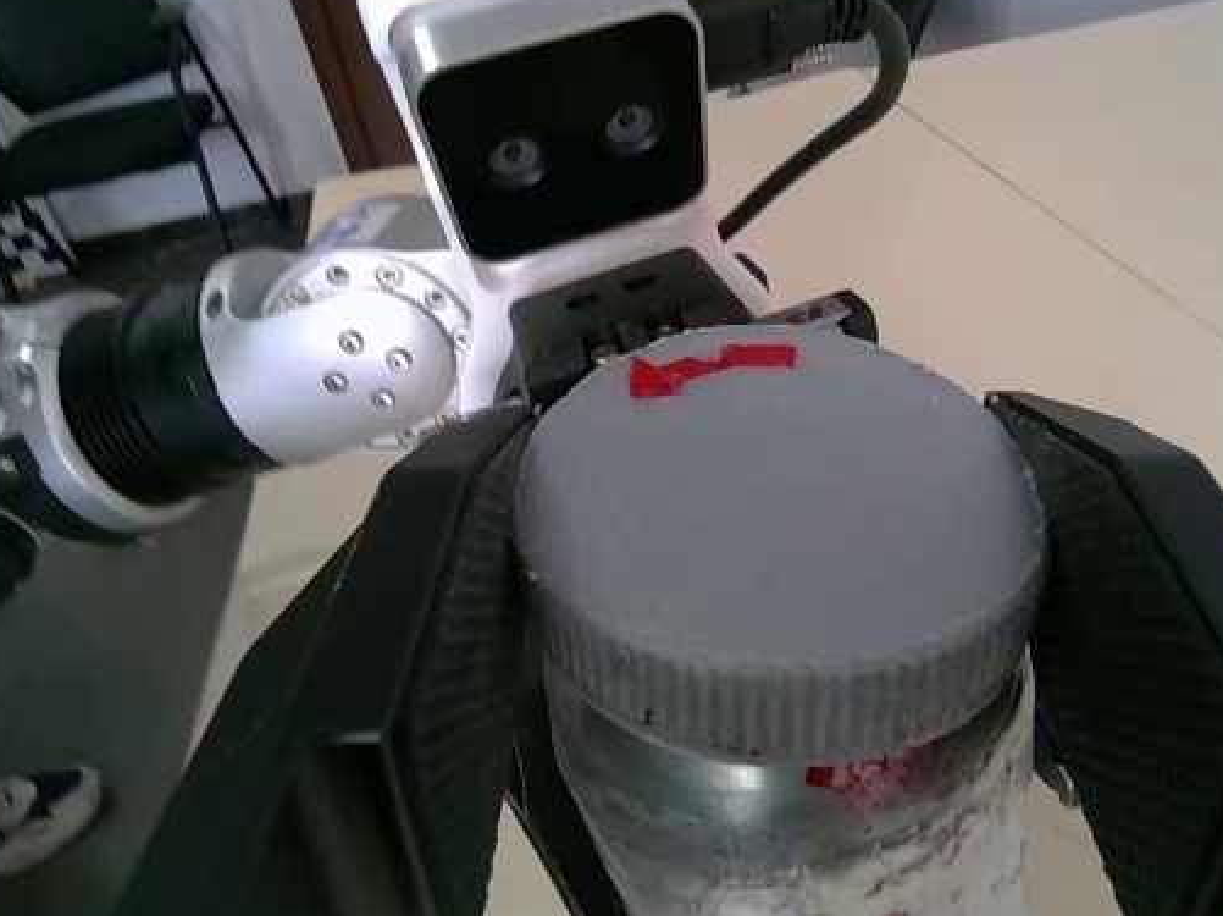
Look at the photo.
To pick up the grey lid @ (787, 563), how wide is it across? 4.3 centimetres
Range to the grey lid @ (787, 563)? 7.6 centimetres
